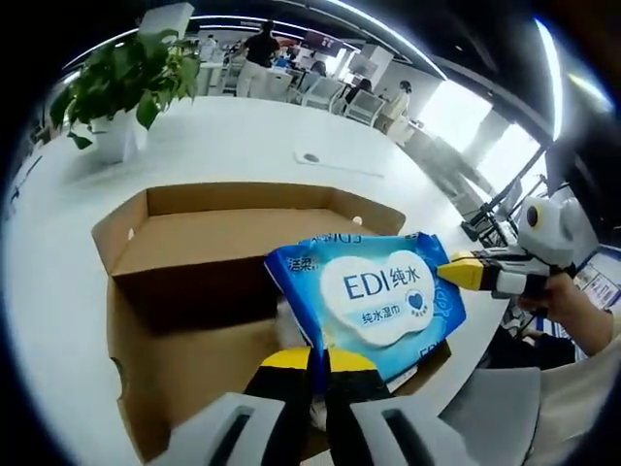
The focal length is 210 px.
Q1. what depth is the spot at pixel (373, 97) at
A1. 226.3 centimeters.

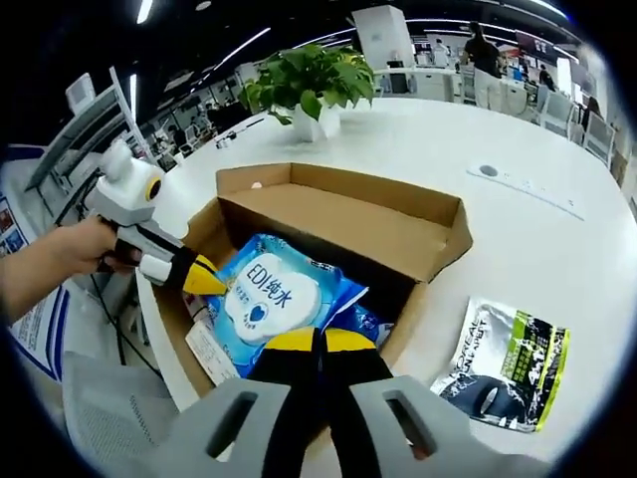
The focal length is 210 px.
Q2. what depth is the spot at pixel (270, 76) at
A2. 38.3 centimeters.

